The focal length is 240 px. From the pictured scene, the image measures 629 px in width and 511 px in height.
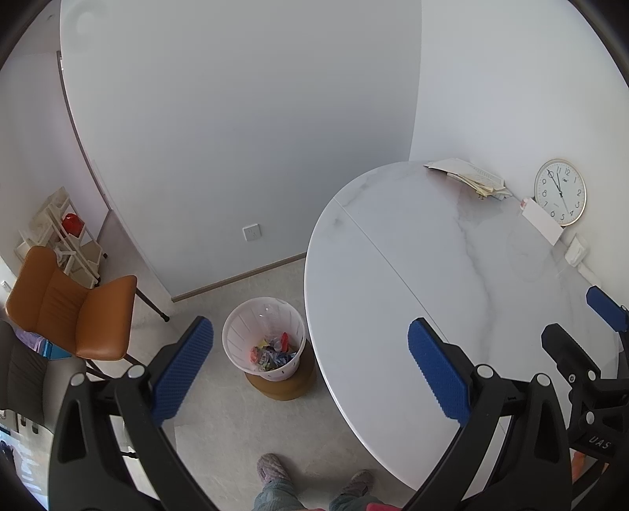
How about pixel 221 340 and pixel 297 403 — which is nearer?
pixel 297 403

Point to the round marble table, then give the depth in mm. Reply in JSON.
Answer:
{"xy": [451, 275], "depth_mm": 495}

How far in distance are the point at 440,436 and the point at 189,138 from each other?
1157 millimetres

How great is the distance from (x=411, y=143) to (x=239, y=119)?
0.985m

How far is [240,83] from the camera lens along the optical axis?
2.377 ft

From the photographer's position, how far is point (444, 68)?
0.765 metres

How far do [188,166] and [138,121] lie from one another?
0.306 metres

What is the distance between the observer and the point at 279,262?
1495mm

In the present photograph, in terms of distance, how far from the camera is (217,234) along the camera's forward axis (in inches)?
46.33

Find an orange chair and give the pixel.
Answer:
[74,302]

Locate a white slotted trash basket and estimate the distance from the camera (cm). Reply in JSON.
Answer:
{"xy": [263, 337], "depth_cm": 83.2}

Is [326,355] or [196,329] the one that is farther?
[326,355]

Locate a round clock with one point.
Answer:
[560,193]

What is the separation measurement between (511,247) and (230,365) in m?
1.274

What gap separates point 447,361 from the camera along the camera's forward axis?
0.074 m

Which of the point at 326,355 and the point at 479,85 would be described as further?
the point at 479,85

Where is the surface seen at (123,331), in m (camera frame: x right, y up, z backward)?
(-0.764, -0.312, -0.736)

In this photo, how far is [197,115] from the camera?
74.4cm

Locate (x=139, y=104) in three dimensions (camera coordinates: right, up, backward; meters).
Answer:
(-0.632, 0.564, -0.596)

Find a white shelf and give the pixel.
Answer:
[59, 235]

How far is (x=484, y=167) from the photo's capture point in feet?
2.743

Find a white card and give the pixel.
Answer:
(542,226)

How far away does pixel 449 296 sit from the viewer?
0.459m
